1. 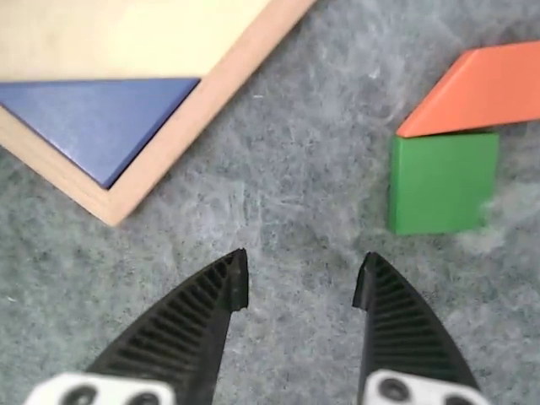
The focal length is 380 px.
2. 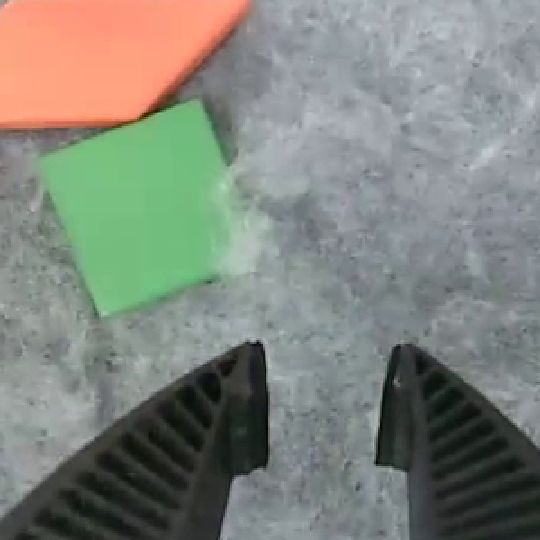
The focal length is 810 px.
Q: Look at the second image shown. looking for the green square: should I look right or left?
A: Left
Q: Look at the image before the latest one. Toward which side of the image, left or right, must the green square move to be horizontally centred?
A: Left
